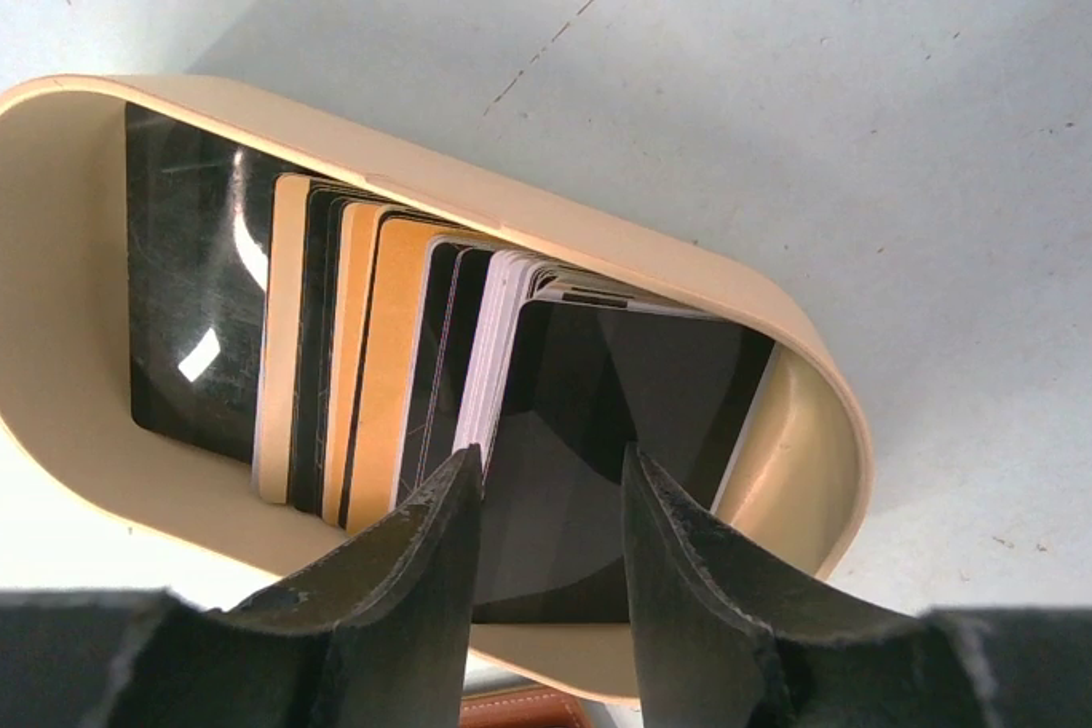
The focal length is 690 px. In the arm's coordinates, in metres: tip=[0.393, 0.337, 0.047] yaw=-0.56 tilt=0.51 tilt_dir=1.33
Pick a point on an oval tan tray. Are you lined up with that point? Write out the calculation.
Oval tan tray: at (37, 192)
Spot straight below the gripper: (551, 460)
Gap right in the picture ≈ -0.110 m
Gap up in the picture ≈ 0.054 m
Picture right, in the arm's axes = (cos(yaw), sin(yaw)) = (cos(-0.56), sin(-0.56)) = (0.847, -0.531)
Picture up, in the arm's axes = (-sin(yaw), cos(yaw)) = (0.531, 0.847)
Move = gap right × picture right + gap up × picture up = -0.110 × (0.847, -0.531) + 0.054 × (0.531, 0.847) = (-0.064, 0.104) m
New position = tip + move = (0.393, 0.337) + (-0.064, 0.104) = (0.329, 0.441) m
Length of the move = √((-0.064)² + 0.104²) = 0.122 m
Lined up (within 0.02 m)? 0.122 ≥ 0.02, so no
